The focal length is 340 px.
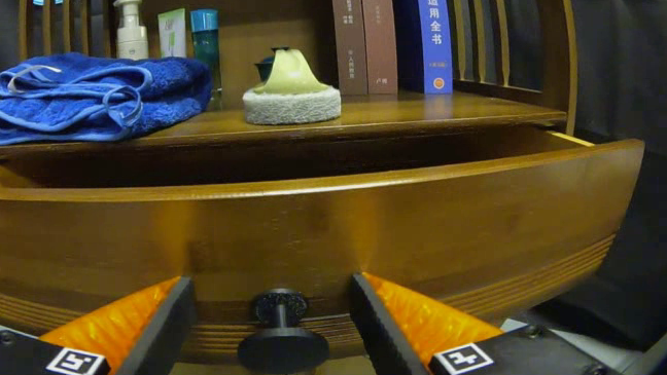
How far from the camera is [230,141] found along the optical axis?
20.4cm

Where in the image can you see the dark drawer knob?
(281, 334)

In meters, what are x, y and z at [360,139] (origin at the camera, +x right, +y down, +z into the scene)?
(0.019, -0.036, 0.222)

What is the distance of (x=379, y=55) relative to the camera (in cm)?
37.9

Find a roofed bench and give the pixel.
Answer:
(428, 110)

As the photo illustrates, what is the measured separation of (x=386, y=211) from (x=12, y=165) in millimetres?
301

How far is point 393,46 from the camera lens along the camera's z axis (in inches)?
14.73

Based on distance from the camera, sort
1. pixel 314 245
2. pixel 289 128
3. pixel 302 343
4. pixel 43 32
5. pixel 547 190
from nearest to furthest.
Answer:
pixel 302 343
pixel 314 245
pixel 547 190
pixel 289 128
pixel 43 32

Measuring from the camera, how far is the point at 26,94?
17.1cm

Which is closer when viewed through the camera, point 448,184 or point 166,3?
point 448,184

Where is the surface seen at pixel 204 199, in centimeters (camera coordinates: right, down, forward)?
(-5.1, 0.6, 12.8)

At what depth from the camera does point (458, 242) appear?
162 millimetres

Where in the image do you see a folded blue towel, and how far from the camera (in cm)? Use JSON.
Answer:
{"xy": [94, 97], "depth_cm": 18.3}

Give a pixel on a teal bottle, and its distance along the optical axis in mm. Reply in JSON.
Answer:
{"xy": [205, 41], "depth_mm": 380}

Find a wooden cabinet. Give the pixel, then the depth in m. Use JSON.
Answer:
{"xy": [264, 23], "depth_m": 0.474}

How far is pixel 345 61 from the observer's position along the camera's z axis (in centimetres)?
37.6

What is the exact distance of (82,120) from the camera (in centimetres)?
17.9

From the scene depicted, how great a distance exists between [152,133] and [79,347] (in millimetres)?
179

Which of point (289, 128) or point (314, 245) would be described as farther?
point (289, 128)

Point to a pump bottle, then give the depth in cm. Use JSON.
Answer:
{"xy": [130, 28], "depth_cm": 34.4}

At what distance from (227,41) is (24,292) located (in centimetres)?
49.4

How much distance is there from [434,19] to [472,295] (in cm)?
35.1

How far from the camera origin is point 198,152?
0.753ft
